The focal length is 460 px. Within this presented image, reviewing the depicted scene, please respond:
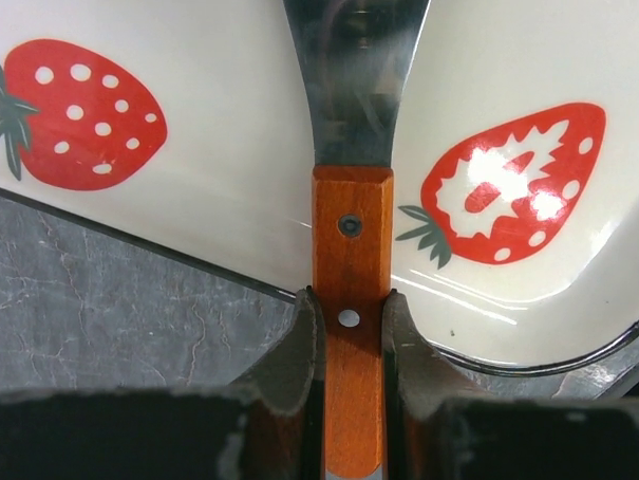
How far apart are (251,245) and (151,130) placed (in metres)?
0.049

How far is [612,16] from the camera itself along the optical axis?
10.7 centimetres

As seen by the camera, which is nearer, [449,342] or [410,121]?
[410,121]

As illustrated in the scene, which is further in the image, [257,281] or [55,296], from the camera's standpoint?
[55,296]

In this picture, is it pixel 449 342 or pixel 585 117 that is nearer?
pixel 585 117

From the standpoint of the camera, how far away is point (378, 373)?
0.082 meters

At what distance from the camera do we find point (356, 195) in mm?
124

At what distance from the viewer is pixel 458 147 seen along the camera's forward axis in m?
0.132

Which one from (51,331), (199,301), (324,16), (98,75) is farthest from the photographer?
(51,331)

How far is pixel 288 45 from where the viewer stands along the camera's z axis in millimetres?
128

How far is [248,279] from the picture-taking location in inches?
7.06

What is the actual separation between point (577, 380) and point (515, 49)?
0.432 feet

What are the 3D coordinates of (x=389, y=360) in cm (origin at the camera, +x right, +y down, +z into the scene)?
(1.4, 2.4, 9.1)

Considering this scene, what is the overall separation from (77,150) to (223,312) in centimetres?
7.8

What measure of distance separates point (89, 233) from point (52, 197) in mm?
18

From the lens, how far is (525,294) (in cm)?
15.3

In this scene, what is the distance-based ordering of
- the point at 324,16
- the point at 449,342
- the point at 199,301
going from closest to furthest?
1. the point at 324,16
2. the point at 449,342
3. the point at 199,301

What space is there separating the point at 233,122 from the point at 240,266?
0.052 metres

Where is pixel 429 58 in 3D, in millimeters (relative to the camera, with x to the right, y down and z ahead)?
(30, -49, 122)

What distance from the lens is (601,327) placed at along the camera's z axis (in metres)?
0.155

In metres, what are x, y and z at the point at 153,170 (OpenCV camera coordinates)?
(-0.054, -0.023, 0.157)

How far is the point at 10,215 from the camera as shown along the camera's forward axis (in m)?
0.184

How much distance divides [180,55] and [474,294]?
0.121 meters
